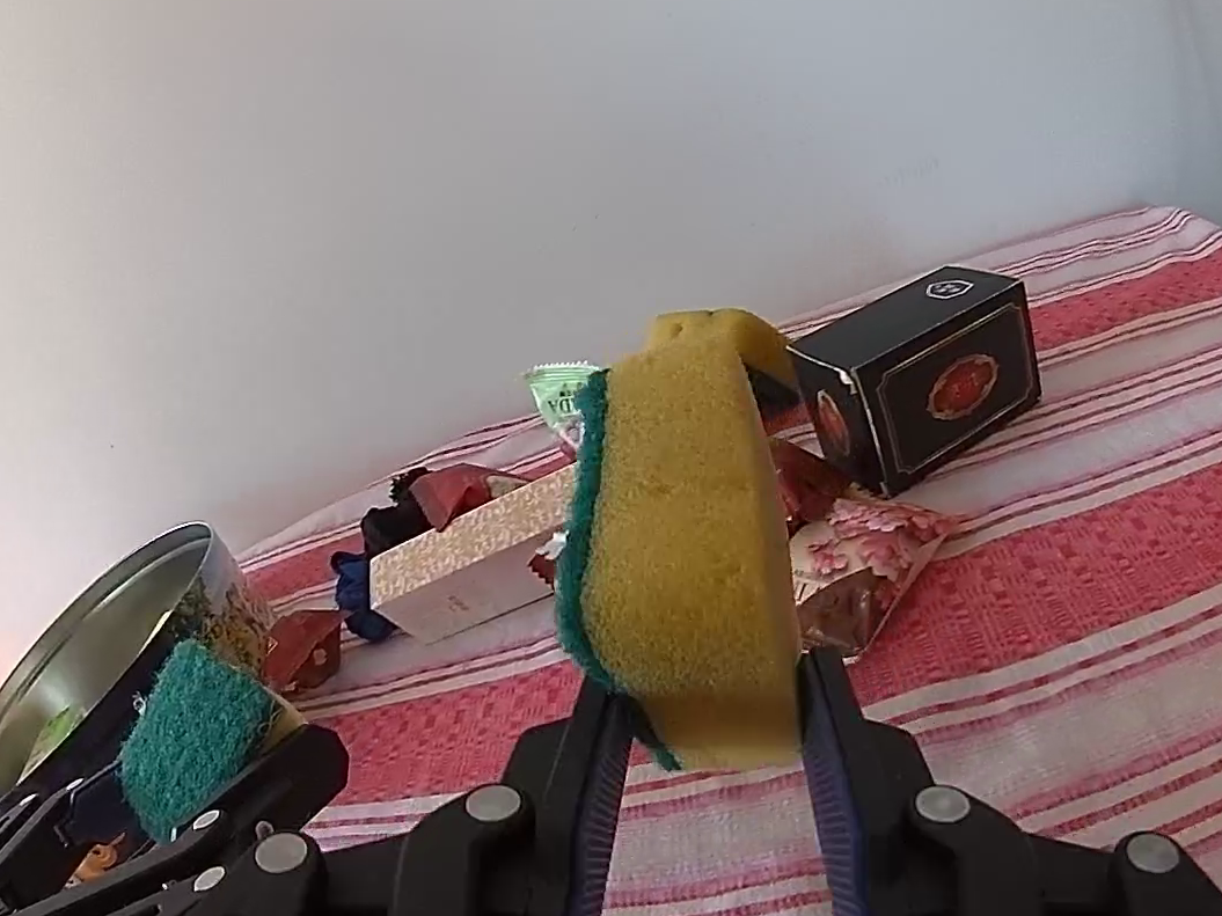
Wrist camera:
will need to grip the black box at (910, 379), how wide is it
(Unit: centimeters)

around 6.7cm

Estimate the distance between the camera and the black box at (910, 379). (Unit: centimeters)

around 24.6cm

